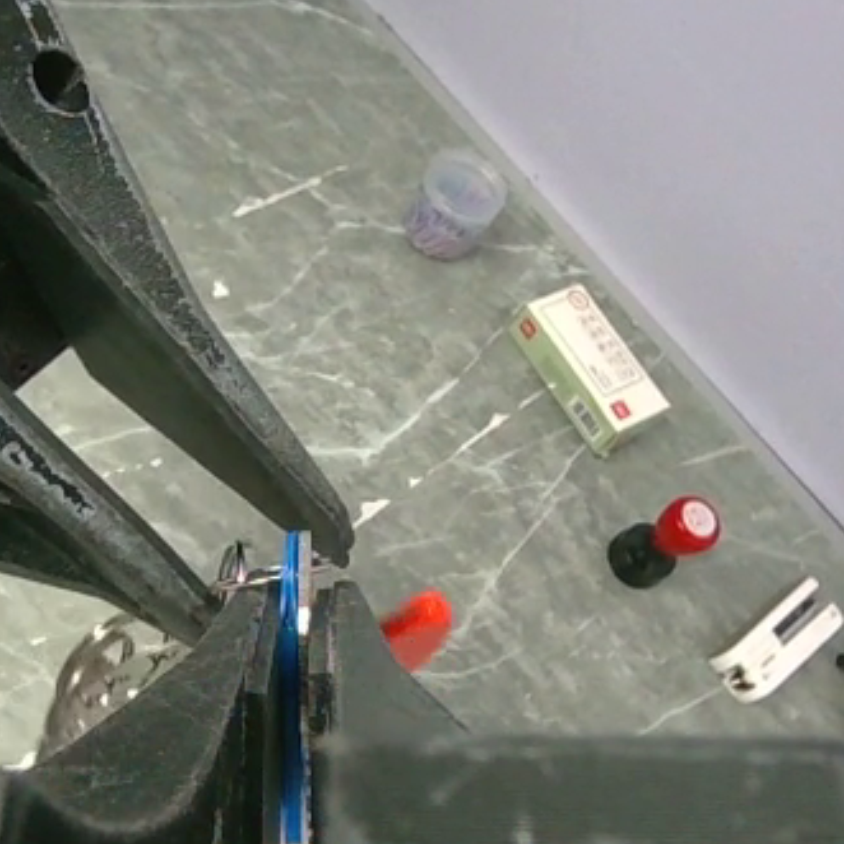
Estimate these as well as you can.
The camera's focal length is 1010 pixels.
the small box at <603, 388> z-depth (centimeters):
68.0
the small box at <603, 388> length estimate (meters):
0.113
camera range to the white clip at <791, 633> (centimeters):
65.4
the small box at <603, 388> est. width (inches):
2.3
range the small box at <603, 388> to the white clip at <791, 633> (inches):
8.0
